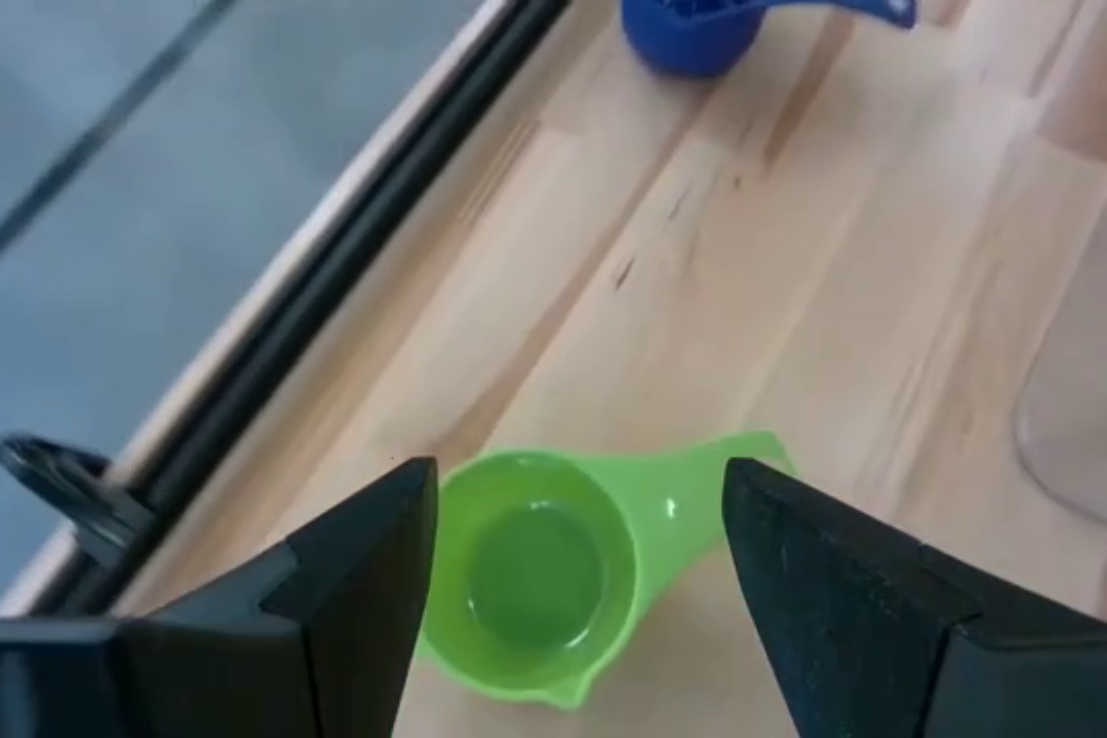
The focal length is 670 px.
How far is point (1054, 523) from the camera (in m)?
0.247
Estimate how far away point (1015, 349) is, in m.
0.272
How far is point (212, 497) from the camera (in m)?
0.287
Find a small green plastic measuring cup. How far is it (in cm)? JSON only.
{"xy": [572, 531], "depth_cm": 26.1}
